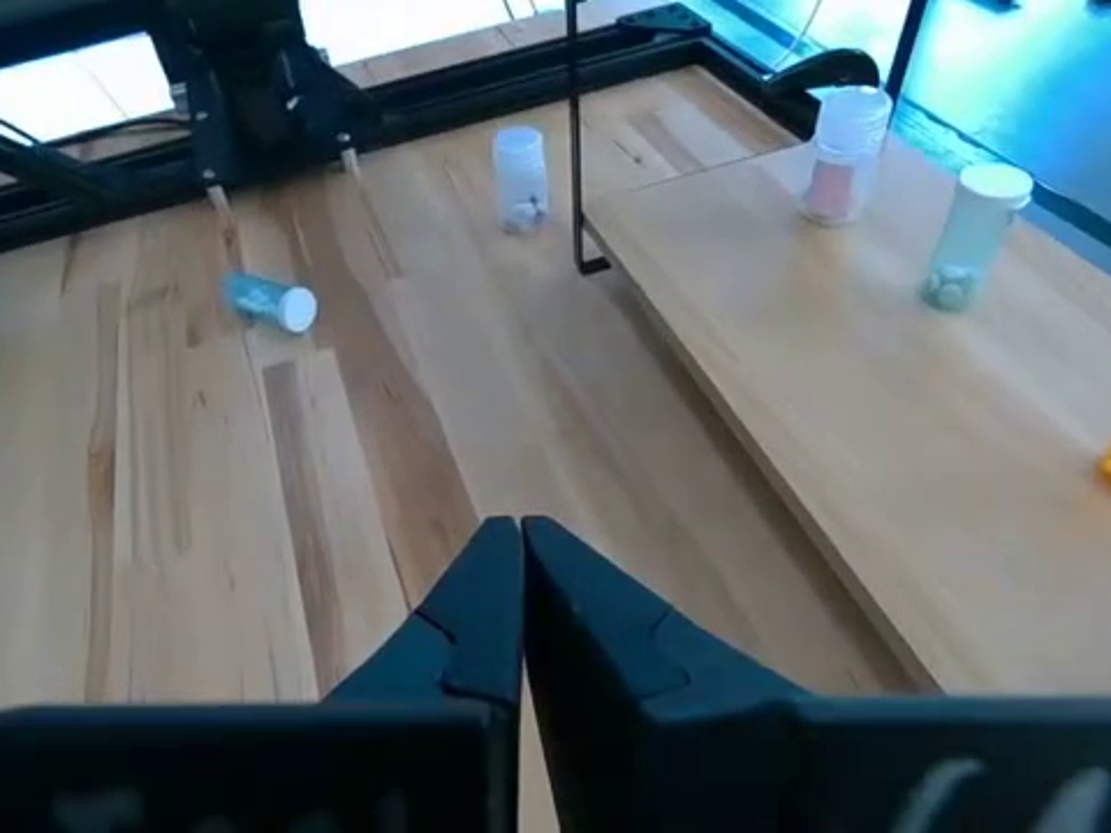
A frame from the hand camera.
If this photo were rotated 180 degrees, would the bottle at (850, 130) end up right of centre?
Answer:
no
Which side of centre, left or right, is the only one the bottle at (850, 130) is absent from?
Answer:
left
